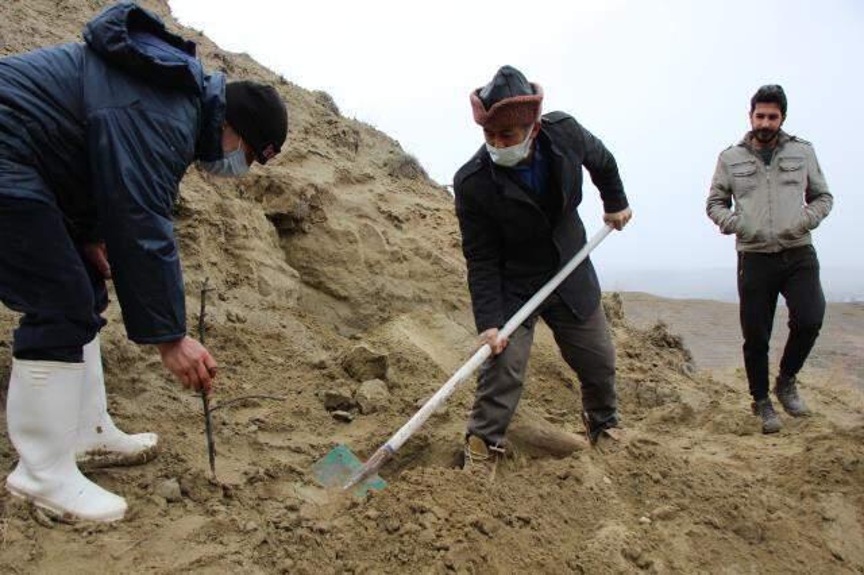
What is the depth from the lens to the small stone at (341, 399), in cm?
405.5
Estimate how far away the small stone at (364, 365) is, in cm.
441.8
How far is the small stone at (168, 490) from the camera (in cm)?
273.6
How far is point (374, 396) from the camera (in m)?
4.13
